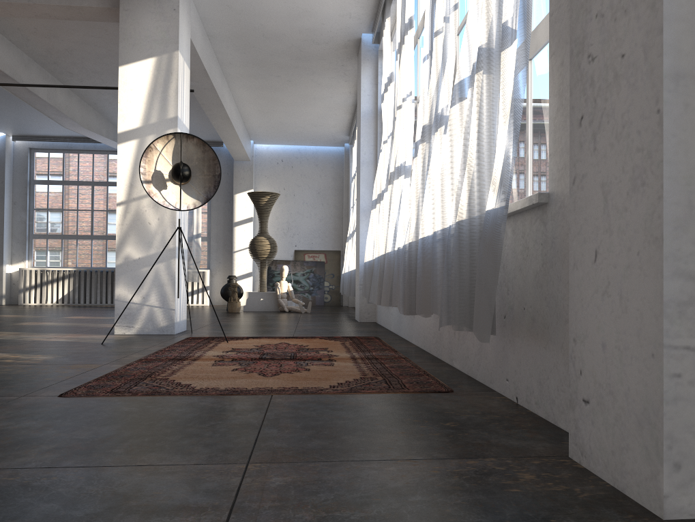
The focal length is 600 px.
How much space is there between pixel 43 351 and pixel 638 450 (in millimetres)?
4310

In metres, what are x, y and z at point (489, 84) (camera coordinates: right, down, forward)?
(0.63, -0.79, 2.69)

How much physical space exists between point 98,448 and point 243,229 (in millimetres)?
13039

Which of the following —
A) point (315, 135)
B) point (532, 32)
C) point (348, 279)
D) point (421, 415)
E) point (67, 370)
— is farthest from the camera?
point (315, 135)

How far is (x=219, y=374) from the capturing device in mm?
3350

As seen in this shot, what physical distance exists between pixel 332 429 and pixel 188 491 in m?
0.71

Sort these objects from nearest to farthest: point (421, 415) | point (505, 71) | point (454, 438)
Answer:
1. point (454, 438)
2. point (421, 415)
3. point (505, 71)

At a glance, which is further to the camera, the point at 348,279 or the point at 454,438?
the point at 348,279

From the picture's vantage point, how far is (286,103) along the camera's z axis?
11641mm

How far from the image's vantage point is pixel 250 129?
13681 millimetres

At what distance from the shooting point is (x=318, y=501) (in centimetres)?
140

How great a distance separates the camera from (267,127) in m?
13.4

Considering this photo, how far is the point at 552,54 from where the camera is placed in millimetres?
2254

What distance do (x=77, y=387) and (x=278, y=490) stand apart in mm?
1854

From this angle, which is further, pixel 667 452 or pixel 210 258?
pixel 210 258

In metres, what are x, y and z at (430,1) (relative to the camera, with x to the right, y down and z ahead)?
(0.62, -1.96, 4.57)

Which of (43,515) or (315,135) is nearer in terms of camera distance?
(43,515)

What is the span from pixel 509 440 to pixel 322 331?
467 cm

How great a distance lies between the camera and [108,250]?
48.8ft

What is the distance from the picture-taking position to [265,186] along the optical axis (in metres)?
15.2

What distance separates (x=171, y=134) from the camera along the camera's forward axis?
18.6 ft

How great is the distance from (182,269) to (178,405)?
13.6 feet

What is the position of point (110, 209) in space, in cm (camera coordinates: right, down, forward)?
(-572, -125, 1491)
